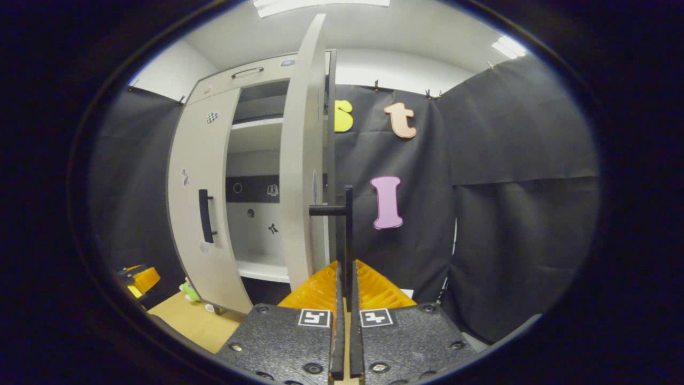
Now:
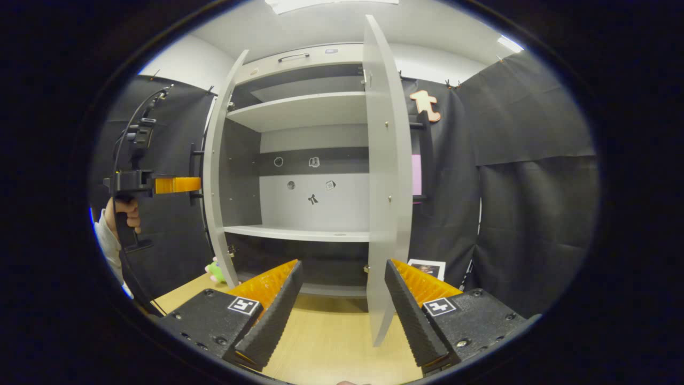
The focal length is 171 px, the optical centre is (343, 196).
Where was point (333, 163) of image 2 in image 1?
hidden
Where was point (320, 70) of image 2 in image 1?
[275, 88]
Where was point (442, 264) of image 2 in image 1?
[410, 291]
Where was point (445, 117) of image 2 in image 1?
[422, 132]
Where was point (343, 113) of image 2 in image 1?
hidden
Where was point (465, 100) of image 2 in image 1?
[446, 113]
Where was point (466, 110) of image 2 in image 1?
[445, 125]
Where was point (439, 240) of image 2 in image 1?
[410, 263]
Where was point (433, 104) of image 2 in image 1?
[409, 117]
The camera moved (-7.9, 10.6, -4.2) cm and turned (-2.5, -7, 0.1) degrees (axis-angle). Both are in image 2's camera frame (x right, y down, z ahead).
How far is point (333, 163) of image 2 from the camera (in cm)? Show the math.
Same point in image 1: hidden, so can't triangulate
Depth ≈ 68.7 cm
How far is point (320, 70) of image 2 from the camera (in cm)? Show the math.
Same point in image 1: (275, 88)
Lens distortion: too large to triangulate
Depth ≈ 42.7 cm
